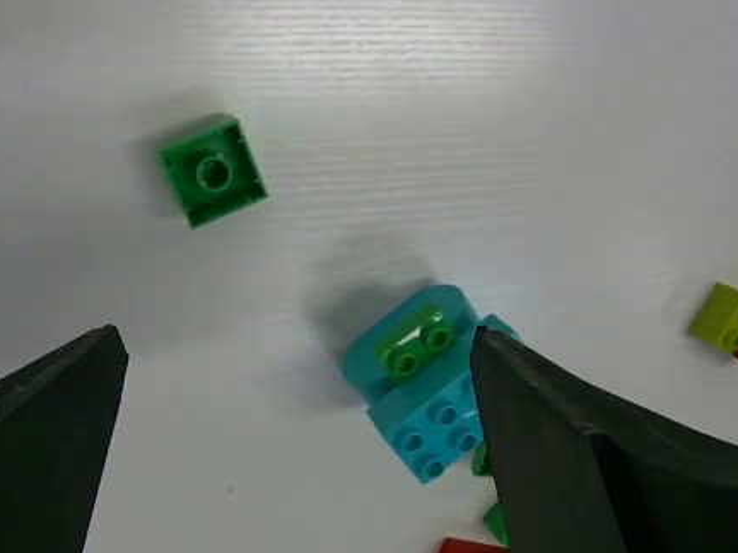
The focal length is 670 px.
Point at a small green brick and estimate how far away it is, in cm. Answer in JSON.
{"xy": [210, 169], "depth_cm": 24.9}
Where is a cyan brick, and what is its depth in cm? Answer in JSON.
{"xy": [431, 386], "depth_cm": 25.1}
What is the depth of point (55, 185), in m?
0.25
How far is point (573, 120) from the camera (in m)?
0.30
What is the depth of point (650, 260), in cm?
33.8
